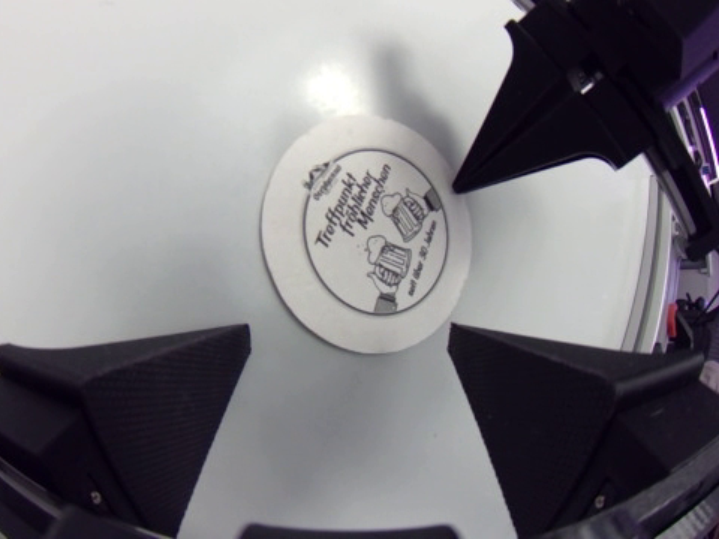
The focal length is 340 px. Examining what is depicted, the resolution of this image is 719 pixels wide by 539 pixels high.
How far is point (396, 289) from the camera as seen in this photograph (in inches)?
5.72

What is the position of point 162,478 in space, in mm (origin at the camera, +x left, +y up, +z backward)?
(44, -49, -57)

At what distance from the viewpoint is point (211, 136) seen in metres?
0.11

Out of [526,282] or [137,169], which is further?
[526,282]

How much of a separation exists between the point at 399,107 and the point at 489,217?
7.5cm

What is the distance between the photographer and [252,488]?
11.6 centimetres

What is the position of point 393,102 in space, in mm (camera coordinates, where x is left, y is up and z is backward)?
(-17, 79, -147)

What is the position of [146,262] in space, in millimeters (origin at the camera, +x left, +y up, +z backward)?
(74, 1, -102)

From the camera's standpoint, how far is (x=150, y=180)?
0.10 metres

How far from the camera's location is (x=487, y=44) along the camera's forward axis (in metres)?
0.18

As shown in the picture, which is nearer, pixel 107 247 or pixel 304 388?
pixel 107 247

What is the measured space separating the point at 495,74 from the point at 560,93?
106mm

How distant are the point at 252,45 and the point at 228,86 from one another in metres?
0.02

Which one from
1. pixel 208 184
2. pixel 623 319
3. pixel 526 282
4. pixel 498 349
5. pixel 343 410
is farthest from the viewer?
pixel 623 319

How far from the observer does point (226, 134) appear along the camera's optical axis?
0.374 feet

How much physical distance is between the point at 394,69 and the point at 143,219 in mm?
134

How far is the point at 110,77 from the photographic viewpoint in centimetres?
9.0

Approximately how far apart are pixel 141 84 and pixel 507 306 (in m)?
0.21

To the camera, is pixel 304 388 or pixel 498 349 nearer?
pixel 498 349

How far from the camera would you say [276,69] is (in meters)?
0.12

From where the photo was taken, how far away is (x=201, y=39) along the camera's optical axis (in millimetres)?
107

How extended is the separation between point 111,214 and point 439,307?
0.468 ft

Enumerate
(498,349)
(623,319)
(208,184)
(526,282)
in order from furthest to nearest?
(623,319)
(526,282)
(208,184)
(498,349)
